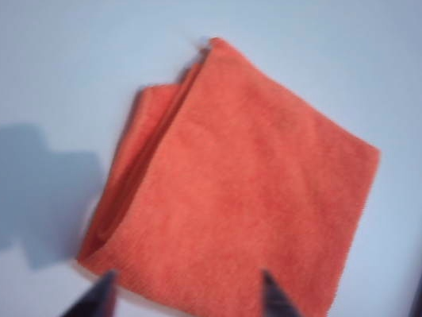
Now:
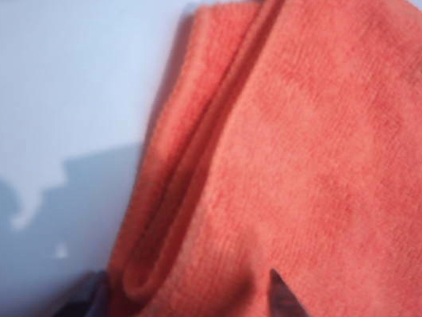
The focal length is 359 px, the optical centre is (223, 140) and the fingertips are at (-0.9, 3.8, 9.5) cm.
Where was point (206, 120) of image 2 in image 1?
[148, 145]
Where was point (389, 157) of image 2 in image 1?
[267, 173]
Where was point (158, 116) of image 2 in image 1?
[121, 143]
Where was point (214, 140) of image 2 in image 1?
[151, 155]
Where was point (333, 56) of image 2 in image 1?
[225, 112]
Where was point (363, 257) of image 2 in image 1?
[250, 234]
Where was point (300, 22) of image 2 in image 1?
[202, 94]
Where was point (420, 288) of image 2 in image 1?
[293, 260]
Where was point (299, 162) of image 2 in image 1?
[205, 171]
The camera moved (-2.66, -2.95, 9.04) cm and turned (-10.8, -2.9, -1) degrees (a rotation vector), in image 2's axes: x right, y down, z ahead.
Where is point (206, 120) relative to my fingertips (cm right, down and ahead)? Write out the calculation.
Match in image 1: (148, 145)
Lens distortion: small
Corrected for the turn = (148, 145) rotated by (10.8, 2.9, 1) degrees = (166, 76)
Shift in y = 76 - 120 = -44 px
Pixels from centre = 76 - 140 = -64 px
Depth = (focal length * move down - pixels from centre * move ahead) / shift = (359 * (-2.95) - (-64) * 9.04) / (-44) = (-1059.05 - (-578.56)) / (-44) = -480.49 / (-44) = 10.9 cm
Right of the camera = (x - centre x) * depth / focal length = (206 - 223) * 10.9 / 359 = -0.5 cm
Down from the camera = (y - centre y) * depth / focal length = (120 - 140) * 10.9 / 359 = -0.6 cm
Offset = (right, down, depth) - fingertips = (-0.5, -0.6, 10.9) - (-0.9, 3.8, 9.5) = (0.4, -4.4, 1.4) cm
Between the fingers? no
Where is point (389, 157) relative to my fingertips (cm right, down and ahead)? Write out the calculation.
Match in image 1: (267, 173)
Lens distortion: small
Corrected for the turn = (267, 173) rotated by (10.8, 2.9, 1) degrees = (286, 106)
Shift in x = 286 - 389 = -103 px
Pixels from centre = 286 - 223 = 63 px
Depth = (focal length * move right - pixels from centre * move ahead) / shift = (359 * (-2.66) - 63 * 9.04) / (-103) = (-954.94 - 569.52) / (-103) = -1524.46 / (-103) = 14.8 cm
Right of the camera = (x - centre x) * depth / focal length = (389 - 223) * 14.8 / 359 = 6.8 cm
Down from the camera = (y - centre y) * depth / focal length = (157 - 140) * 14.8 / 359 = 0.7 cm
Offset = (right, down, depth) - fingertips = (6.8, 0.7, 14.8) - (-0.9, 3.8, 9.5) = (7.7, -3.1, 5.3) cm
Between the fingers? no
